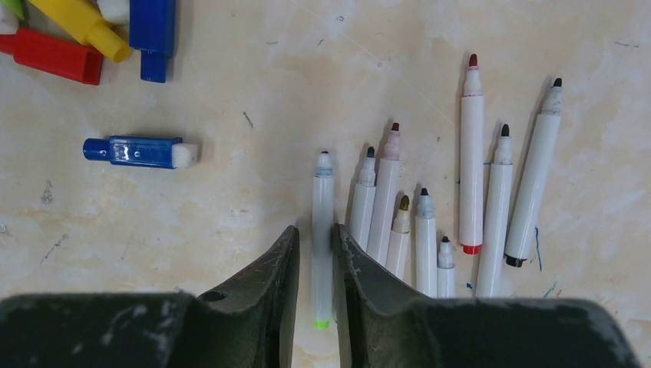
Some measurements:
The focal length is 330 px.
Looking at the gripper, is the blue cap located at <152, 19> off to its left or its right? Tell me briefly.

For the blue cap located at <152, 19>, it's left.

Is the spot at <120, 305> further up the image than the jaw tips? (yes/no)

No.

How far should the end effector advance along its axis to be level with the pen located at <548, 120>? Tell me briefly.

1.4 inches from the fingertips.

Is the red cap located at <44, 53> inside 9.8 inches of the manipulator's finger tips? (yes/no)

yes

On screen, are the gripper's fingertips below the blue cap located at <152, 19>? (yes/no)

Yes.

